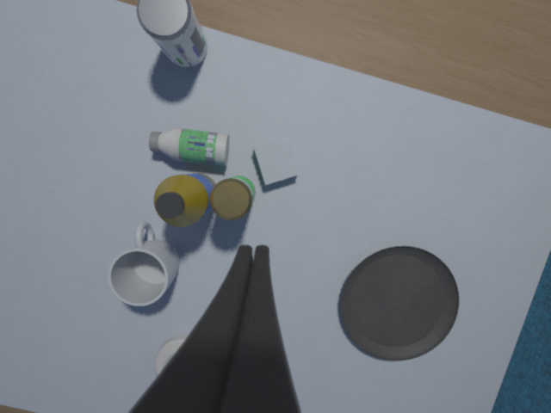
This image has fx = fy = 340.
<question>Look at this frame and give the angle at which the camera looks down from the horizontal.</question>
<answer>83 degrees</answer>
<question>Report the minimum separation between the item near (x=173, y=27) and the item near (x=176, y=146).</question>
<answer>3.7 inches</answer>
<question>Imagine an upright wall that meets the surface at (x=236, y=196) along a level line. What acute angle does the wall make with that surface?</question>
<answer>90 degrees</answer>
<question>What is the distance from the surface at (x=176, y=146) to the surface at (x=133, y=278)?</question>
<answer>8.8 inches</answer>
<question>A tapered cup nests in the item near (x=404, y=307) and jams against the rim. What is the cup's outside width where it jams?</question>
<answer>7.8 inches</answer>
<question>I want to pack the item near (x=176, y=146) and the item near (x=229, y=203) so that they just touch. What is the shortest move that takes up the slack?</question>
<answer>0.8 inches</answer>
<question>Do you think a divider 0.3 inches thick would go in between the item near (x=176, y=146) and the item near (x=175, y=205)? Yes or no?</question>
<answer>Yes</answer>
